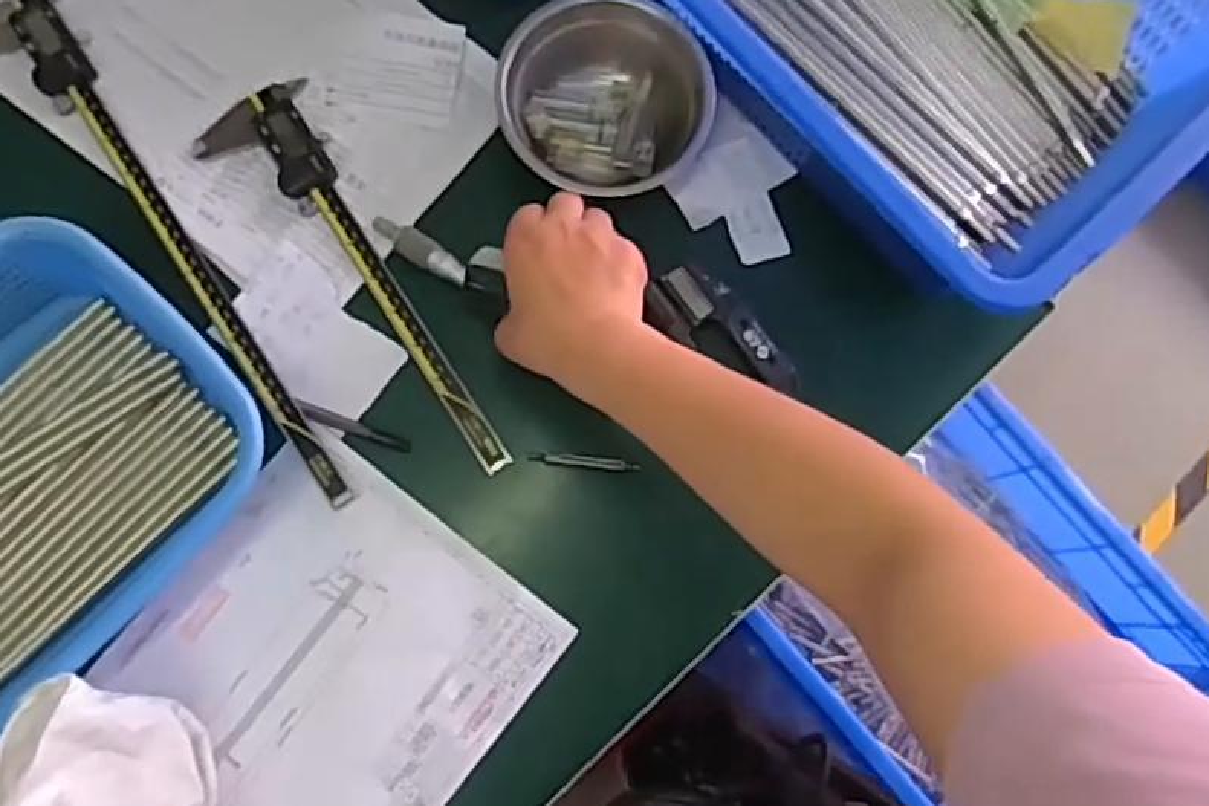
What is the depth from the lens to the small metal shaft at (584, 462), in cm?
57.9
